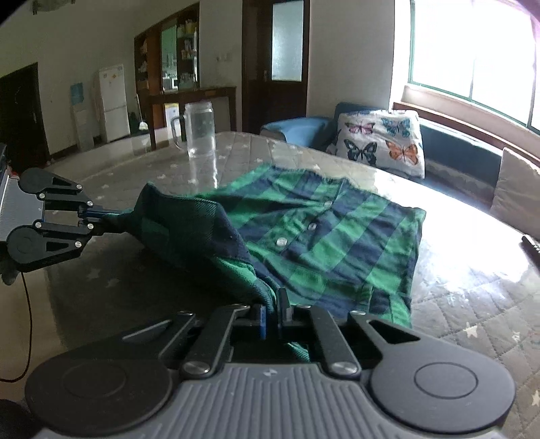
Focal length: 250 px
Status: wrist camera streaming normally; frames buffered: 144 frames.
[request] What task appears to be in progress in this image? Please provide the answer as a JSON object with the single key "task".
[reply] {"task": "manipulating or folding a cloth on a table"}
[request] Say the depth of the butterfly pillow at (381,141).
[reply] around 1.43 metres
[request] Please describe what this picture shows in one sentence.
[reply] A robotic gripper reaches over a table on which a dark fabric item is spread, with another robotic arm at the left and cushioned seating beside bright windows in the background.
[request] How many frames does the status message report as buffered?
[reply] The status message reports 144 frames buffered.
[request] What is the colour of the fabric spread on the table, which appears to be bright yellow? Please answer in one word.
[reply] Green
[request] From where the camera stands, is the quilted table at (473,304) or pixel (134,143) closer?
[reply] the quilted table at (473,304)
